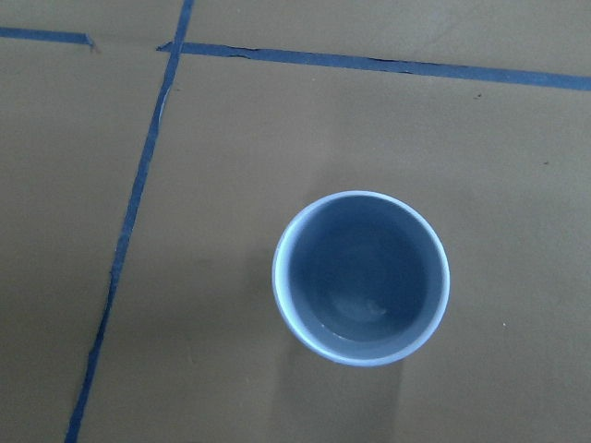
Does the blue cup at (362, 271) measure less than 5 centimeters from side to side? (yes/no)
no
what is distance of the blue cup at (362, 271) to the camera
approximately 0.285 meters
